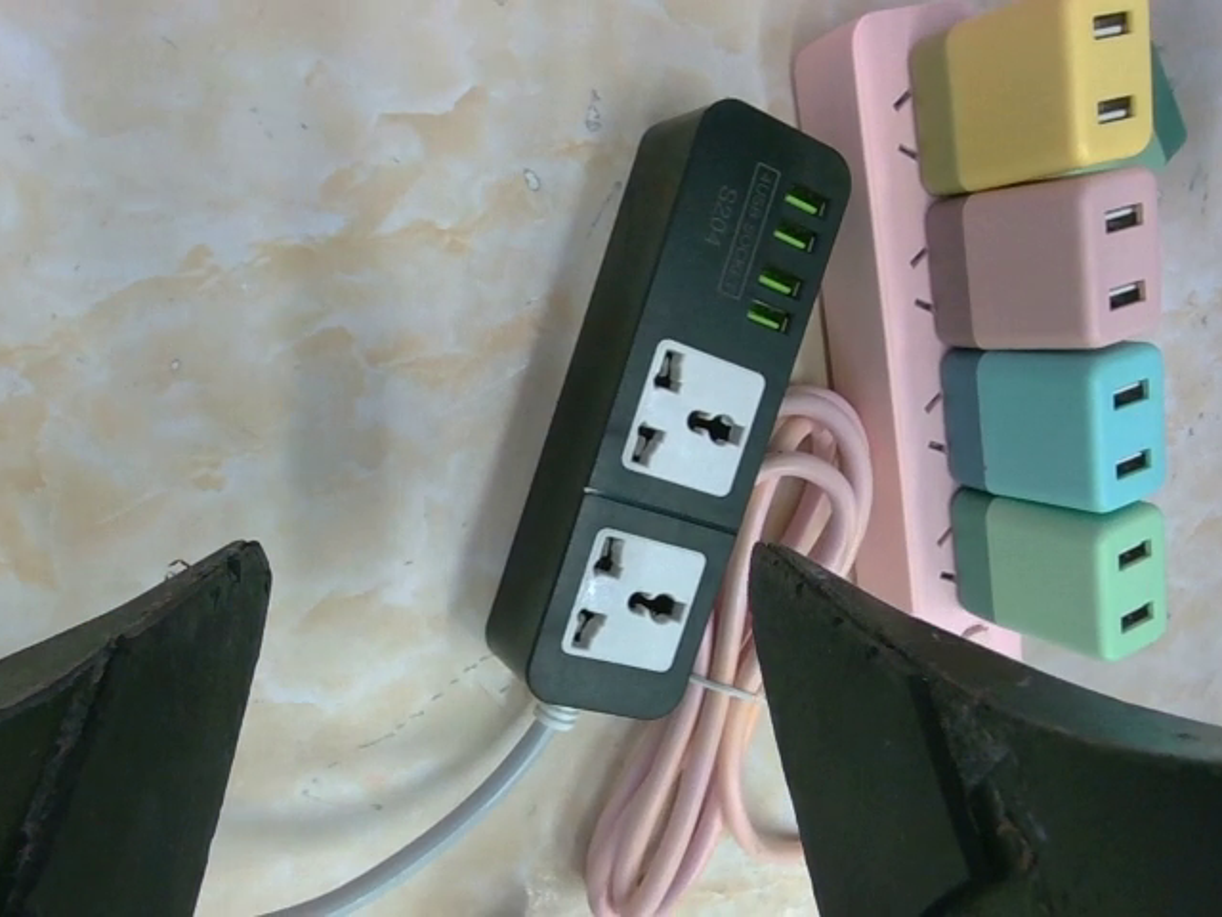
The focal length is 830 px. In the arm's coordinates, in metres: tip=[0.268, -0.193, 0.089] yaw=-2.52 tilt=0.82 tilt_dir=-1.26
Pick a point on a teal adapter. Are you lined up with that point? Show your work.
Teal adapter: pixel (1051, 411)
Where the gripper would land, going straight down: (417, 502)
Error right in the picture ≈ 0.149 m
Error up in the picture ≈ 0.025 m
Picture right, in the arm's axes = (cos(yaw), sin(yaw)) = (cos(-2.52), sin(-2.52)) = (-0.813, -0.582)
Picture up, in the arm's axes = (-sin(yaw), cos(yaw)) = (0.582, -0.813)
Move = error right × picture right + error up × picture up = 0.149 × (-0.813, -0.582) + 0.025 × (0.582, -0.813) = (-0.107, -0.107) m
New position = tip + move = (0.268, -0.193) + (-0.107, -0.107) = (0.161, -0.300) m
Distance to move = √((-0.107)² + (-0.107)²) = 0.151 m
Lined up (within 0.02 m)? 0.151 ≥ 0.02, so no
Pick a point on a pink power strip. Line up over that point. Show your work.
Pink power strip: pixel (854, 106)
Where the gripper would land, going straight down: (417, 502)
Error right in the picture ≈ 0.111 m
Error up in the picture ≈ 0.105 m
Picture right, in the arm's axes = (cos(yaw), sin(yaw)) = (cos(-2.52), sin(-2.52)) = (-0.813, -0.582)
Picture up, in the arm's axes = (-sin(yaw), cos(yaw)) = (0.582, -0.813)
Move = error right × picture right + error up × picture up = 0.111 × (-0.813, -0.582) + 0.105 × (0.582, -0.813) = (-0.029, -0.150) m
New position = tip + move = (0.268, -0.193) + (-0.029, -0.150) = (0.239, -0.343) m
Distance to move = √((-0.029)² + (-0.150)²) = 0.153 m
Lined up before moving (within 0.02 m)? 0.153 ≥ 0.02, so no
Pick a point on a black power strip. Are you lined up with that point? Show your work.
Black power strip: pixel (737, 182)
Where the gripper would land, going straight down: (417, 502)
Error right in the picture ≈ 0.074 m
Error up in the picture ≈ 0.081 m
Picture right, in the arm's axes = (cos(yaw), sin(yaw)) = (cos(-2.52), sin(-2.52)) = (-0.813, -0.582)
Picture up, in the arm's axes = (-sin(yaw), cos(yaw)) = (0.582, -0.813)
Move = error right × picture right + error up × picture up = 0.074 × (-0.813, -0.582) + 0.081 × (0.582, -0.813) = (-0.013, -0.109) m
New position = tip + move = (0.268, -0.193) + (-0.013, -0.109) = (0.255, -0.302) m
Distance to move = √((-0.013)² + (-0.109)²) = 0.110 m
Lined up (within 0.02 m)? 0.110 ≥ 0.02, so no
